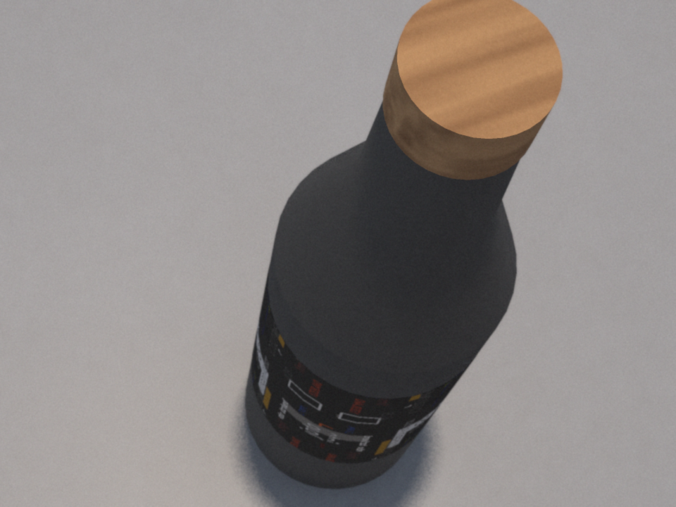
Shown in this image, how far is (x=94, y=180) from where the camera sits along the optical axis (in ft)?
1.516

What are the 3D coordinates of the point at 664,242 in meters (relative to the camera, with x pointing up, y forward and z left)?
(0.004, 0.480, -0.121)

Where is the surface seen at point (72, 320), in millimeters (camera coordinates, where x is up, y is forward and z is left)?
(-23, 442, 91)

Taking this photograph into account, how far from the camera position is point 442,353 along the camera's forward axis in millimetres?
302

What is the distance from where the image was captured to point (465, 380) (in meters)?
0.451

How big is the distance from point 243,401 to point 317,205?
161 mm

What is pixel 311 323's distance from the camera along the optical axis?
0.992ft

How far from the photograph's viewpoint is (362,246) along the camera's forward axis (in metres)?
0.278

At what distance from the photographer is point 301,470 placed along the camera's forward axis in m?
0.415

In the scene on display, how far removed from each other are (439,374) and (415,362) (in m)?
0.013

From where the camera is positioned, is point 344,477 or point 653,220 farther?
point 653,220

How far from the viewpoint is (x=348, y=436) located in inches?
14.30

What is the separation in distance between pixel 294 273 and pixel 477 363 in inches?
6.56

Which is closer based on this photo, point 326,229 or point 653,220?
point 326,229

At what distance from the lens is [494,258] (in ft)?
0.948

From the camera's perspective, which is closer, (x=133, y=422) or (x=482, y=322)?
(x=482, y=322)
